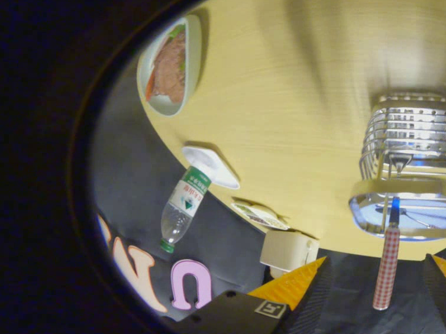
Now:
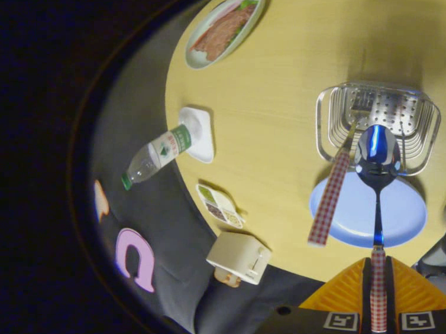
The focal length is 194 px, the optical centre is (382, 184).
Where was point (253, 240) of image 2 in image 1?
[300, 236]
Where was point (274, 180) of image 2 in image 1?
[311, 196]
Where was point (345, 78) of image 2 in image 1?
[366, 98]
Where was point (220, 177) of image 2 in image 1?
[253, 195]
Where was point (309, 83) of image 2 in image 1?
[316, 106]
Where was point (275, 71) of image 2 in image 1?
[265, 97]
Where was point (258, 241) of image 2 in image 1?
[305, 235]
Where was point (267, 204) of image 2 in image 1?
[309, 211]
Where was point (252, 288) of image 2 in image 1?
hidden
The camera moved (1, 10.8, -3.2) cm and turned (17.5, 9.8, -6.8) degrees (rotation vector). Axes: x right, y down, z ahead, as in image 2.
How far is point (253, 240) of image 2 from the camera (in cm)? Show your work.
Same point in image 1: (300, 236)
Lens distortion: too large to triangulate
Depth: about 44.9 cm
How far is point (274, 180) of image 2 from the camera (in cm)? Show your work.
Same point in image 1: (311, 196)
Lens distortion: too large to triangulate
Depth: about 31.5 cm
